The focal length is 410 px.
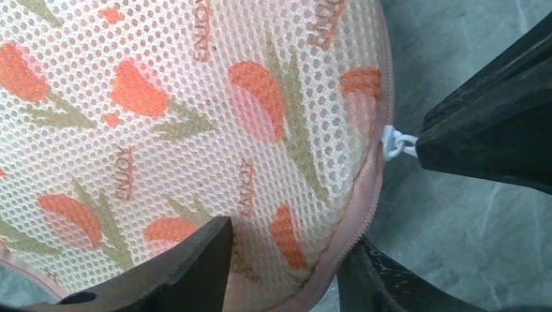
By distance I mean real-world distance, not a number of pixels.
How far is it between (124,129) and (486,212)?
153mm

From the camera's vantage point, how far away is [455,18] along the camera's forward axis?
0.548 feet

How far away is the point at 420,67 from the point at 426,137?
0.078 m

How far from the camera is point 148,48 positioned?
5.58 inches

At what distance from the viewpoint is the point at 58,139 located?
0.155m

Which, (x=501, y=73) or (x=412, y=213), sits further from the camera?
(x=412, y=213)

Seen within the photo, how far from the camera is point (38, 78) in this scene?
0.151 metres

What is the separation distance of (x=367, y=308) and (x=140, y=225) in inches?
4.16

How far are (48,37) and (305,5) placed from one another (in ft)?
0.305

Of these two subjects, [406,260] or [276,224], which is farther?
[406,260]

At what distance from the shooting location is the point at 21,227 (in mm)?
168

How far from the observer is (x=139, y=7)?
140 millimetres

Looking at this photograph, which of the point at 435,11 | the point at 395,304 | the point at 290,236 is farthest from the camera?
the point at 435,11

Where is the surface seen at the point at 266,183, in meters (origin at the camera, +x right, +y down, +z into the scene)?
(-0.003, 0.009, 0.133)

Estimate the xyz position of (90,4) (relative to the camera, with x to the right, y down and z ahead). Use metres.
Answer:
(-0.062, -0.051, 0.142)

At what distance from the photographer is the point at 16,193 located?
164mm

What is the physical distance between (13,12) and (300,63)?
10.5 centimetres

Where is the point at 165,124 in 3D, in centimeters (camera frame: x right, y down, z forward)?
(-3.8, -1.1, 14.5)

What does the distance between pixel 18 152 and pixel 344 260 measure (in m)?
0.130

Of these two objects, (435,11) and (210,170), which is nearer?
(210,170)

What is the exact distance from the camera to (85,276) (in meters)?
0.169

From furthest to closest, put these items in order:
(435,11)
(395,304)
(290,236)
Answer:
(435,11), (290,236), (395,304)

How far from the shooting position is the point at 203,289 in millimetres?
104
